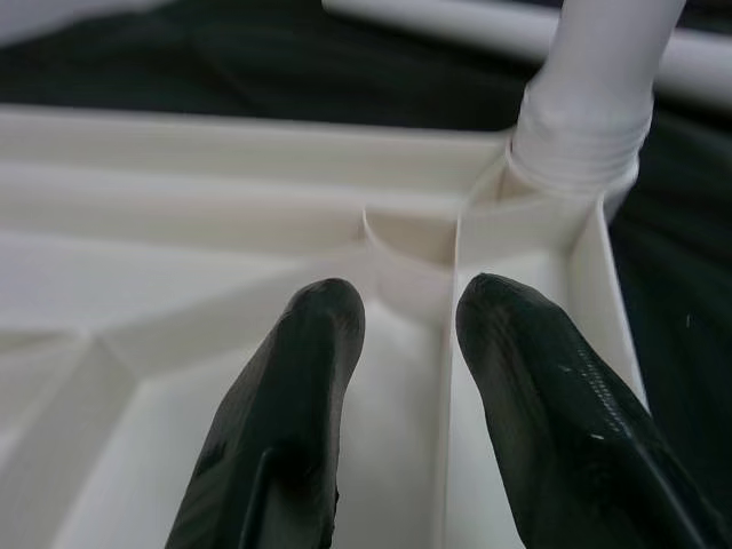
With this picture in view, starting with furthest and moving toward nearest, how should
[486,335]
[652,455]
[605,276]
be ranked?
[605,276] > [486,335] > [652,455]

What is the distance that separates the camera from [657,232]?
18.1cm

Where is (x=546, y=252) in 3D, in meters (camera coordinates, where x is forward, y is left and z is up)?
(0.177, -0.065, 0.007)

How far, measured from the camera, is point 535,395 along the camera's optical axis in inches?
2.47

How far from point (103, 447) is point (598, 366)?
0.141 m

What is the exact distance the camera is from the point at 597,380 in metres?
0.062

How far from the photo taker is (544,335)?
69mm

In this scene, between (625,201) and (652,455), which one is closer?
(652,455)

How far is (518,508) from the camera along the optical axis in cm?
6.9

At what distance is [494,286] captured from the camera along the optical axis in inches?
3.43

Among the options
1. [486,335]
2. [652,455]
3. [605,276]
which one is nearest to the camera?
[652,455]

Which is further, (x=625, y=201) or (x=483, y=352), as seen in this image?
(x=625, y=201)

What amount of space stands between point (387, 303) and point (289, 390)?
0.333 ft

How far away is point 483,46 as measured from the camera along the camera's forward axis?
0.946ft

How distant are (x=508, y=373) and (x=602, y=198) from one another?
0.121 m

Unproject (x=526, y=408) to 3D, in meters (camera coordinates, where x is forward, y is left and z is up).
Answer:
(0.065, -0.021, -0.019)

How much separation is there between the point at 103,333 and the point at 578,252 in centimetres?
16.8

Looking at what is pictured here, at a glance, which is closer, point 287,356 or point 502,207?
point 287,356

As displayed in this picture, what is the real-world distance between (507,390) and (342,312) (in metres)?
0.031

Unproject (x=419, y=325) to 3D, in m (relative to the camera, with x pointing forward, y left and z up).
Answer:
(0.159, -0.015, -0.018)

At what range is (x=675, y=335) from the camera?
0.148 m

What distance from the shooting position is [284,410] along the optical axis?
2.36 inches

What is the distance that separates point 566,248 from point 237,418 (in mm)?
149
